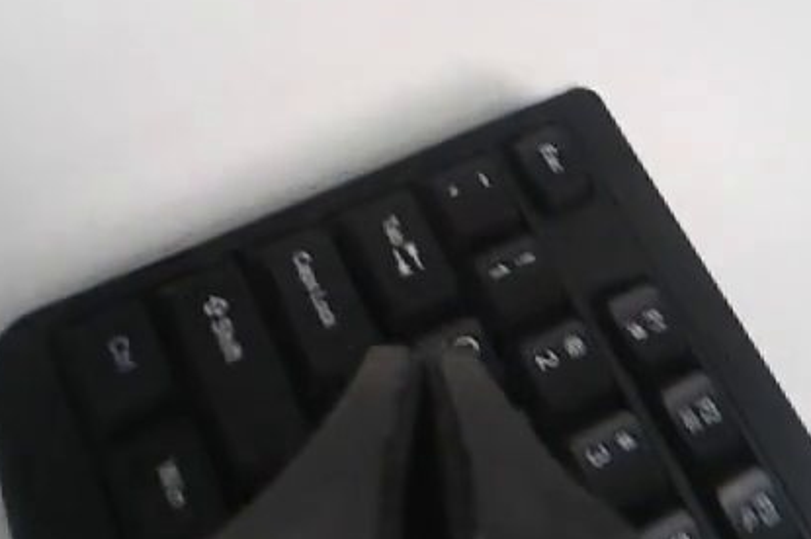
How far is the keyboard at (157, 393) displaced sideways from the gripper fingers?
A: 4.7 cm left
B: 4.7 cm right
A
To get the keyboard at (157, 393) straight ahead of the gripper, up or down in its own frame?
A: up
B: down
B
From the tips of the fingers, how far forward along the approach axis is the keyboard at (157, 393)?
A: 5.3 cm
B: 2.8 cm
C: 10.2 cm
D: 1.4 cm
A
